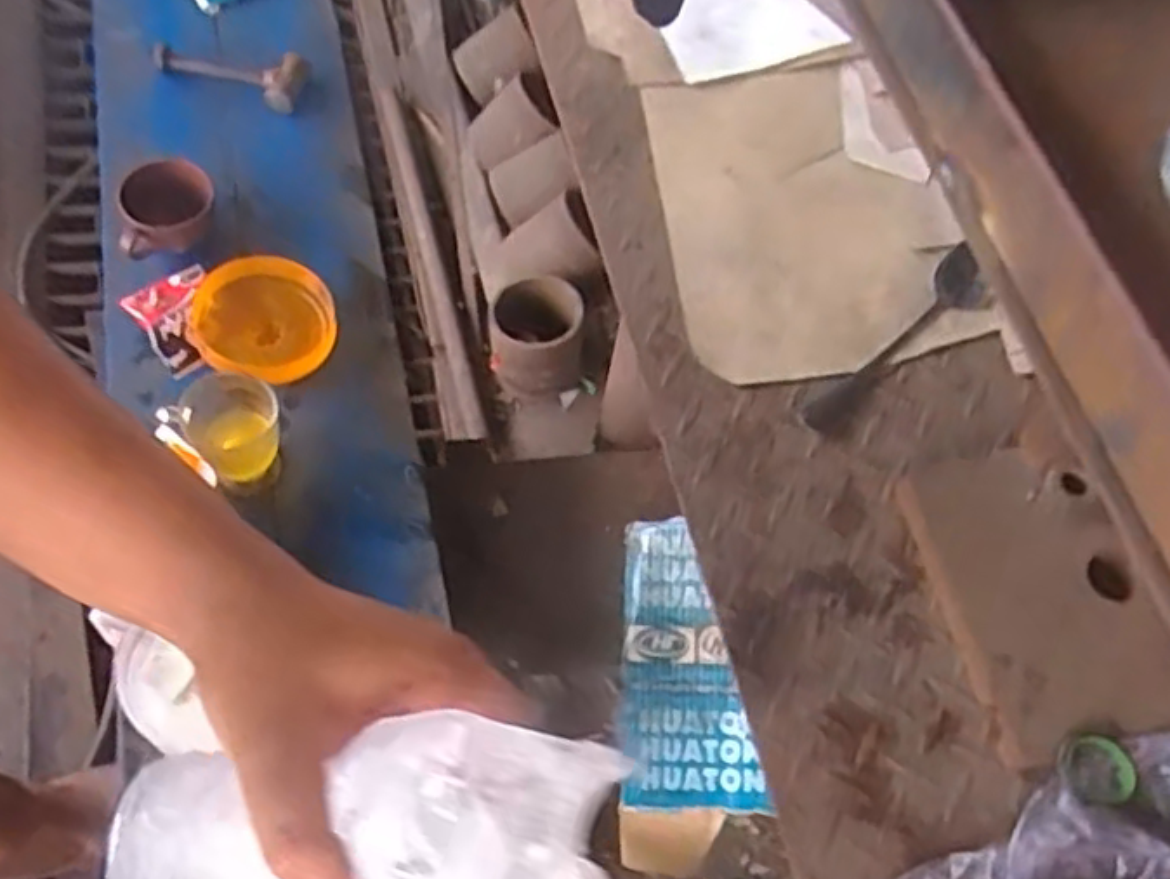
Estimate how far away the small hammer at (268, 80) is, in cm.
109.2
